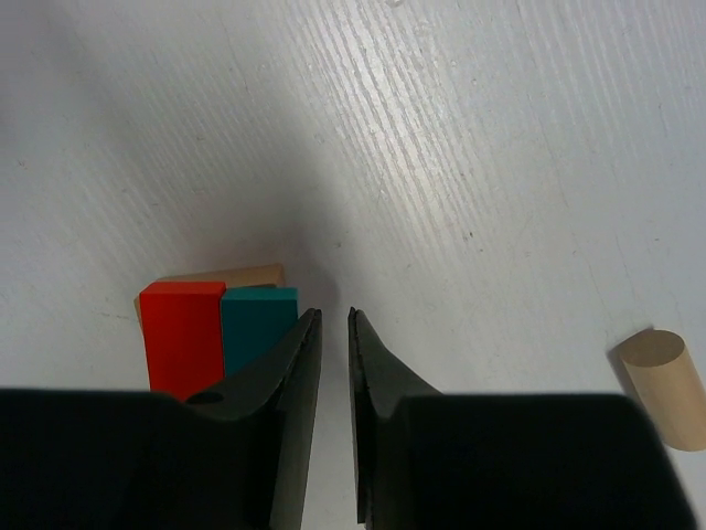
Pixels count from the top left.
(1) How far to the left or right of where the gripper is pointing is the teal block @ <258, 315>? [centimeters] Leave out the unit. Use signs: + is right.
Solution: -2.4
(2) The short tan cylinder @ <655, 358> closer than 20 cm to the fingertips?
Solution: yes
